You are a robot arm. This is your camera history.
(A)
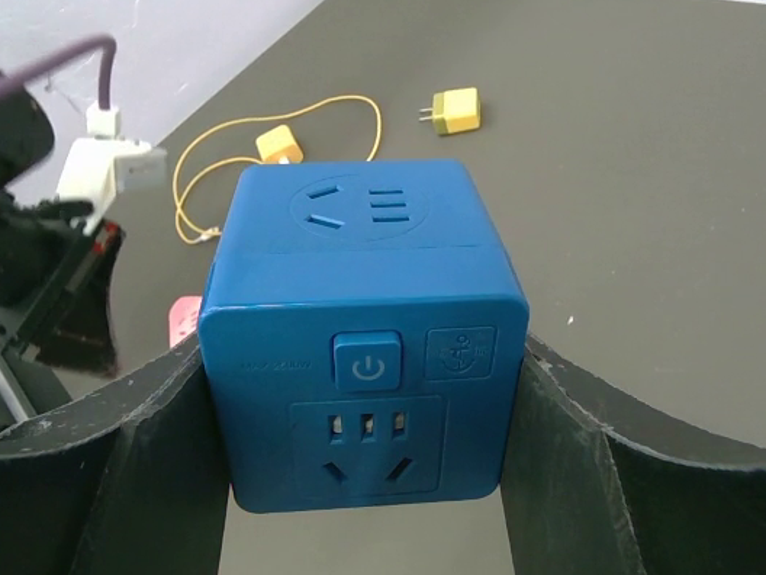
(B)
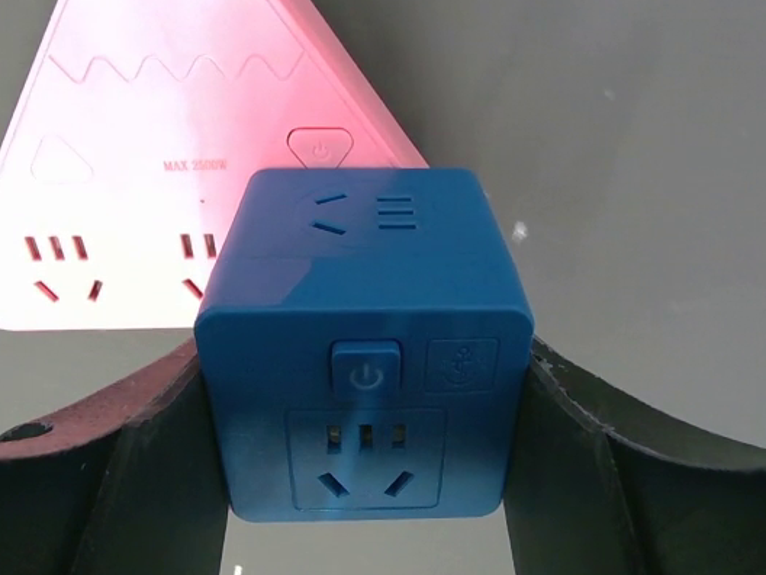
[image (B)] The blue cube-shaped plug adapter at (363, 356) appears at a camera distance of 9.7 centimeters.
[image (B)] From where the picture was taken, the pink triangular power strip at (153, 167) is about 14.4 centimeters away.
